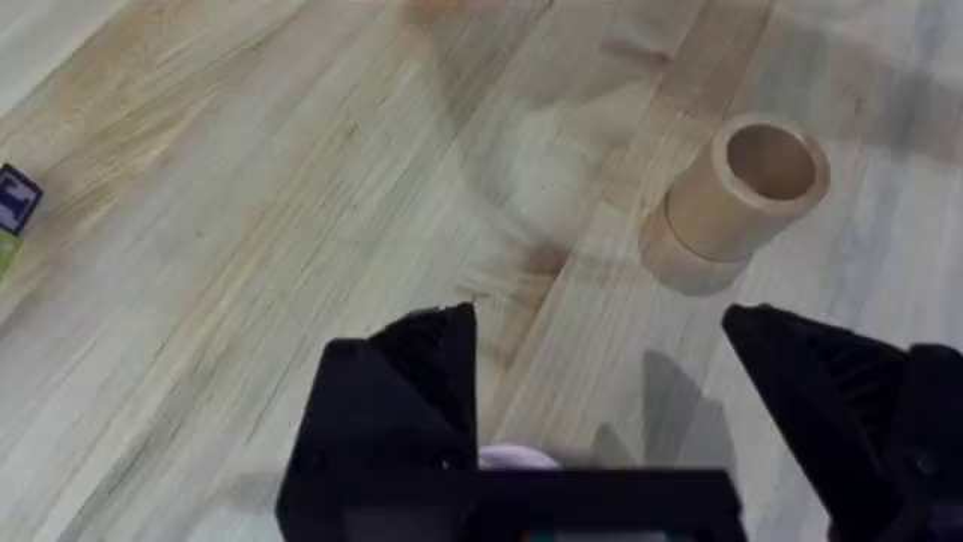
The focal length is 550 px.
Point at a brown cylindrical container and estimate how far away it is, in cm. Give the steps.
Position in the image: (710, 240)
Endpoints: (692, 164), (767, 240)
Size in pixels = √((767 - 692)² + (240 - 164)²) = 107 px
True size ≈ 5.4 cm
Distance = focal length · true size / size in pixels = 550 · 5.4 / 107 = 27.8 cm
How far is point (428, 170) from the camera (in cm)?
31.8
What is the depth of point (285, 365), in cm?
27.1
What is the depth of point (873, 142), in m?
0.348
